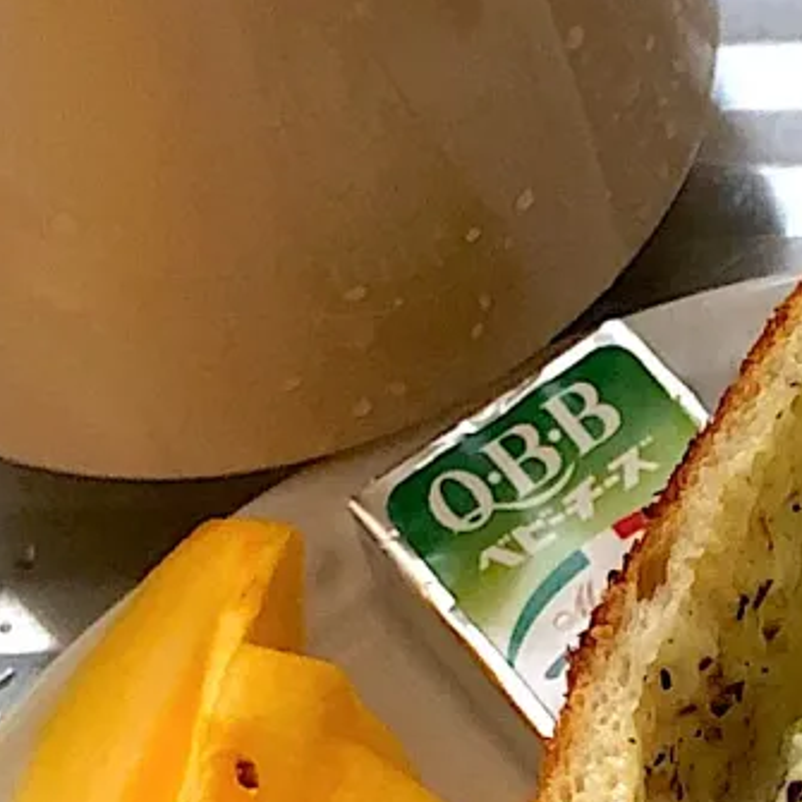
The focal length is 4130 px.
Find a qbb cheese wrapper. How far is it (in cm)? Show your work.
Location: (532, 508)
Edges: (451, 638), (642, 341)
Size in pixels = sqrt((642 - 451)^2 + (638 - 341)^2) = 353 px
True size: about 3.1 cm
Distance = focal length * true size / size in pixels = 4130 * 3.1 / 353 = 36.3 cm
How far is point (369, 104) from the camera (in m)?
0.336
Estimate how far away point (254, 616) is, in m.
0.345
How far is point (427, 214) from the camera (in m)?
0.349
